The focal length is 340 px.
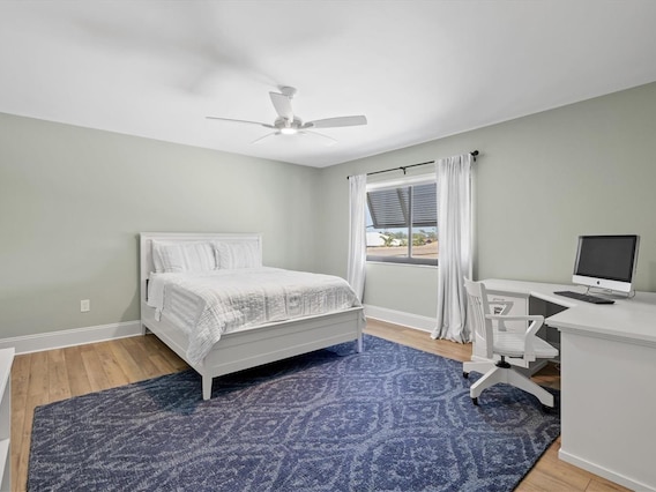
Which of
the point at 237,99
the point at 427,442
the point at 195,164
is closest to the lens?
the point at 427,442

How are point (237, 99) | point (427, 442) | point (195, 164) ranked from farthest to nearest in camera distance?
point (195, 164) → point (237, 99) → point (427, 442)

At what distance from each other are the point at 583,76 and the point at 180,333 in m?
3.78

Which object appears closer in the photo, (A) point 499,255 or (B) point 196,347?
(B) point 196,347

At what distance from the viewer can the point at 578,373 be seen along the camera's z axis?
1.75 meters

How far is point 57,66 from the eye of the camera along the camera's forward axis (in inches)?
94.8

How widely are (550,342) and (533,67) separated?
2369 mm

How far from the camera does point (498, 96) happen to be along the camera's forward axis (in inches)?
114

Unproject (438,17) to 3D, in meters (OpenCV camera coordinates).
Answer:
(0.62, -1.28, 1.88)

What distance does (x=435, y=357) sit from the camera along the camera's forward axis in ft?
10.7

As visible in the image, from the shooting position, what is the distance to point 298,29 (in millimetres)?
1989

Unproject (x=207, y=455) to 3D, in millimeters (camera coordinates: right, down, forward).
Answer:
(-657, 1143, 1837)

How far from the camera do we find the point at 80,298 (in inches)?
145

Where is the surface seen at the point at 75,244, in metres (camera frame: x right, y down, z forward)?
(-2.73, -0.02, 3.66)

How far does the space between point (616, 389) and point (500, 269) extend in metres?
2.02

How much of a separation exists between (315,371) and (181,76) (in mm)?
2626

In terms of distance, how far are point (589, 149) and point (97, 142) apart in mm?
4933

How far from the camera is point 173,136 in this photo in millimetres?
4049

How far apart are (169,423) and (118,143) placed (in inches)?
126

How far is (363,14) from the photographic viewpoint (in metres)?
1.86

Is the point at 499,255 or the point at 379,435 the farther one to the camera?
the point at 499,255

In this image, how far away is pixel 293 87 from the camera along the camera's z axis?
2.73 metres

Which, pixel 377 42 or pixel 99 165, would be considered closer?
pixel 377 42
